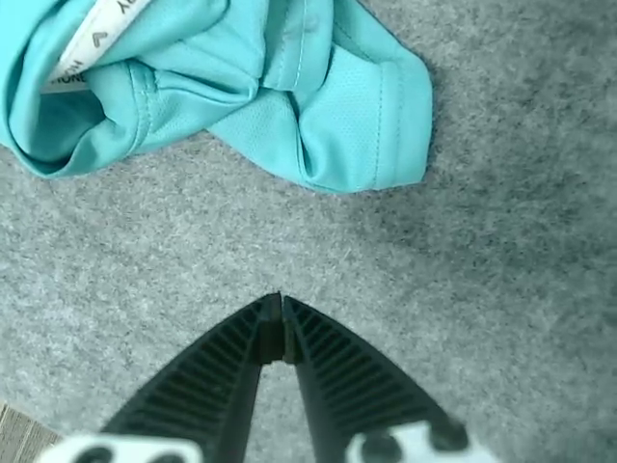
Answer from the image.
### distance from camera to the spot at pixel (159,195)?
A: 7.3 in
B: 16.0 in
A

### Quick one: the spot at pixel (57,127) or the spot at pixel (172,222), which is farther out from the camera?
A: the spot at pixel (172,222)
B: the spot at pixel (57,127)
A

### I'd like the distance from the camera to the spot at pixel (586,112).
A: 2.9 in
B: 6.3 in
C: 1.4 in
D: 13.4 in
B

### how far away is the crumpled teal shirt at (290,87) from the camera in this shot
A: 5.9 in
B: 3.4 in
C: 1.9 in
A

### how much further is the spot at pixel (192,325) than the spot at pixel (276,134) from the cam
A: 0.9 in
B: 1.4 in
B

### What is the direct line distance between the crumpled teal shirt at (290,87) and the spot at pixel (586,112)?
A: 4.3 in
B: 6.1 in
A

